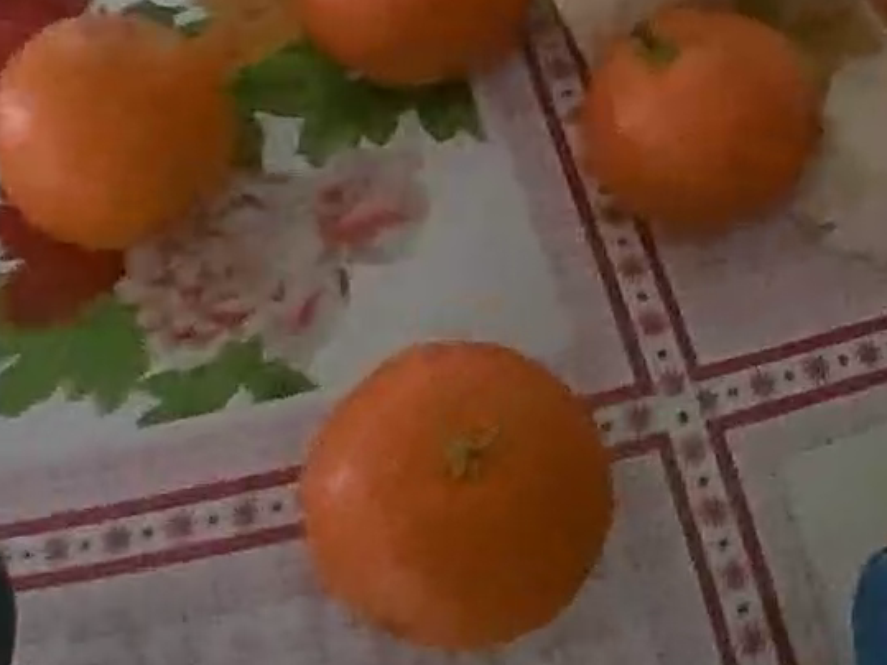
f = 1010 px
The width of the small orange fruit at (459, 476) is 3.4 cm.
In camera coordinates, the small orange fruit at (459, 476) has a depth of 10.4 cm.
